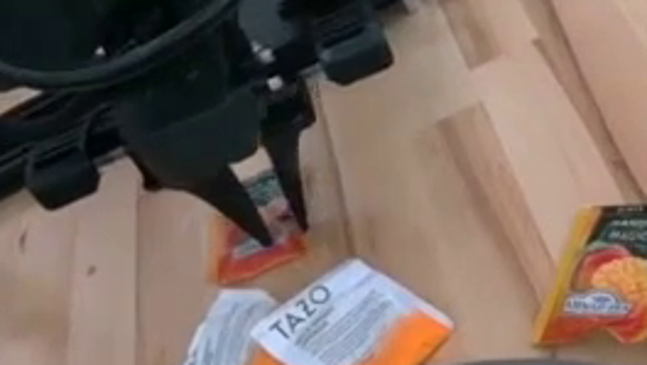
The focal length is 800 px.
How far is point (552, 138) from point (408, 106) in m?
0.101

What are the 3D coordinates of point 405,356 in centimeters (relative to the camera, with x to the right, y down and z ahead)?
(3.8, 8.0, 35.9)

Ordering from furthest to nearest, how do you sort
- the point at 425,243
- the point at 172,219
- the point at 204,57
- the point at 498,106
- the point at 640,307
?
the point at 172,219 > the point at 498,106 > the point at 425,243 > the point at 204,57 > the point at 640,307

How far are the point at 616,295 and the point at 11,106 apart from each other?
1.740 feet

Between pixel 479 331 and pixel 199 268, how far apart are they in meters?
0.187

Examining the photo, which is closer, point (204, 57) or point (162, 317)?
point (204, 57)

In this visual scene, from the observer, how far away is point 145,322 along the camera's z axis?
0.471 m

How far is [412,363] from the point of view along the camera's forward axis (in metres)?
0.355

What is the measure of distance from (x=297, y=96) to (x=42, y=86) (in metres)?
0.134

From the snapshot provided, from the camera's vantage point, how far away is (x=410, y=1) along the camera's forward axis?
0.540 meters

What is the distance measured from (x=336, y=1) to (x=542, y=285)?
0.879 feet

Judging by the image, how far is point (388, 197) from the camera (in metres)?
0.441

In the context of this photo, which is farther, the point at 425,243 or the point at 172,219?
the point at 172,219

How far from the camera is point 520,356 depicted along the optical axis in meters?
0.337

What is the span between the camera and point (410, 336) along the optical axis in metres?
0.365

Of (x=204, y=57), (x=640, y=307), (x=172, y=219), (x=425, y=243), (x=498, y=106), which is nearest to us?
(x=640, y=307)

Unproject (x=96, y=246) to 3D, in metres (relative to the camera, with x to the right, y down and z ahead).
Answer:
(-0.140, 0.042, 0.540)

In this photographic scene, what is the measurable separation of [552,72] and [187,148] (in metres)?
0.214

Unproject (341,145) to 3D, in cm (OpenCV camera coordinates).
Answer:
(1.3, -2.1, 48.7)

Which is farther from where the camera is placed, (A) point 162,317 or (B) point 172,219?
(B) point 172,219

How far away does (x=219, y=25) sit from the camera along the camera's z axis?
1.123 feet

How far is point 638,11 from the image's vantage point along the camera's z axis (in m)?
0.439

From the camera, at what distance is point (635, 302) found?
0.311 meters
